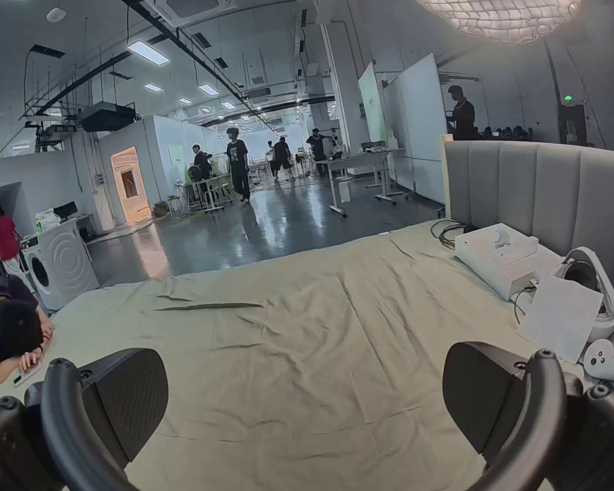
camera to the spot at pixel (x=385, y=102) distance pls
Reply in plain English.
=> In camera coordinates, the spot at pixel (x=385, y=102) has a depth of 365.0cm.
camera to the spot at pixel (x=266, y=344) distance pls
Reply in plain English.
=> In camera coordinates, the spot at pixel (x=266, y=344) has a depth of 54.9cm.
camera to the spot at pixel (x=167, y=156) distance pls
Reply in plain English.
=> In camera coordinates, the spot at pixel (x=167, y=156) has a depth of 628.6cm.
camera to the spot at pixel (x=455, y=234) distance pls
Reply in plain English.
=> In camera coordinates, the spot at pixel (x=455, y=234) has a depth of 87.6cm.
camera to the spot at pixel (x=239, y=404) distance pls
Reply in plain English.
=> In camera coordinates, the spot at pixel (x=239, y=404) has a depth of 39.3cm.
camera to the spot at pixel (x=405, y=318) distance pls
Reply in plain English.
=> In camera coordinates, the spot at pixel (x=405, y=318) has a depth of 54.0cm.
